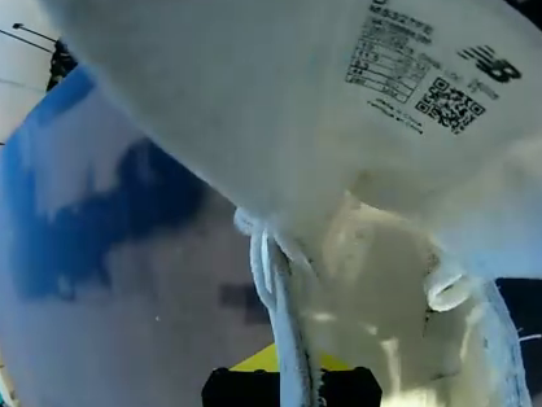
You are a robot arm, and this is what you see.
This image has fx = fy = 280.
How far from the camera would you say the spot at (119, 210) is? 21.4cm.
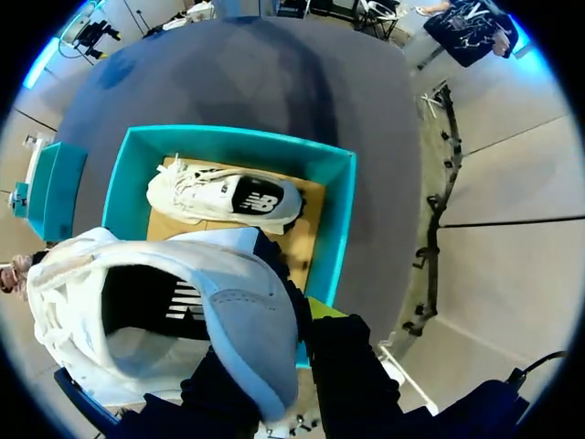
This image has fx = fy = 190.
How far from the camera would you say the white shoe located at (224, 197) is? 24.4cm.
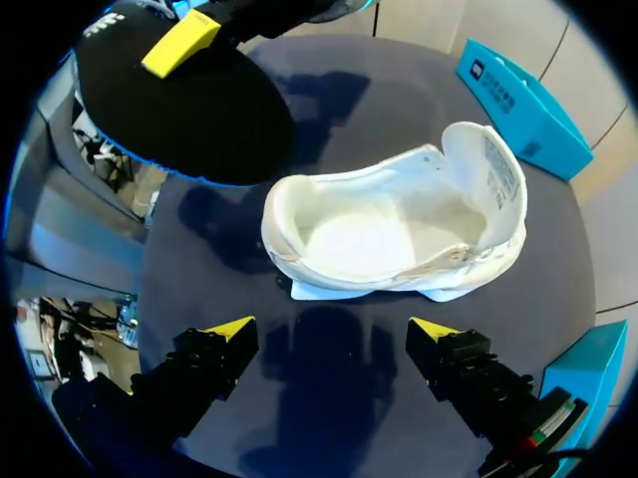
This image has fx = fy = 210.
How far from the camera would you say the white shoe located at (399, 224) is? 19.7cm.
